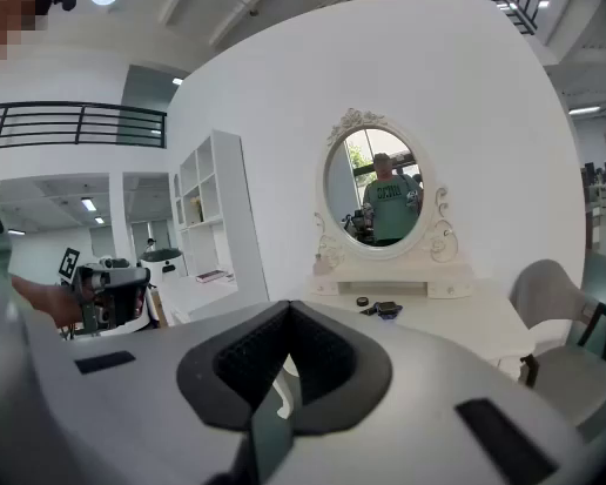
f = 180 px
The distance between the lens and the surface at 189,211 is one hundred forty-seven centimetres.
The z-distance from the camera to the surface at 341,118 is seventy-six centimetres.
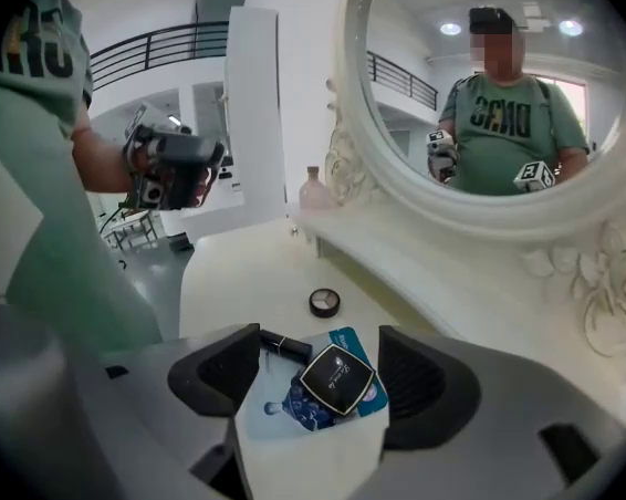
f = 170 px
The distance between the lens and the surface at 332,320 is twenty-five centimetres.
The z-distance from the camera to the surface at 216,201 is one hundred three centimetres.
